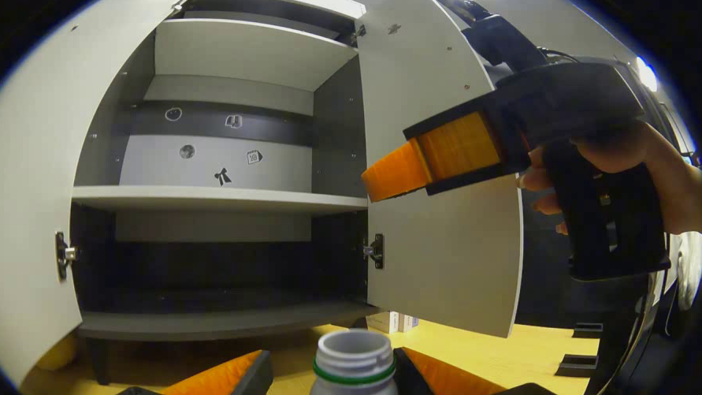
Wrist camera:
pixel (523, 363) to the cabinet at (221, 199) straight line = 61.7cm.
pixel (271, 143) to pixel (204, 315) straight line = 51.4cm.
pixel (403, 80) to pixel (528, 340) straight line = 67.7cm.
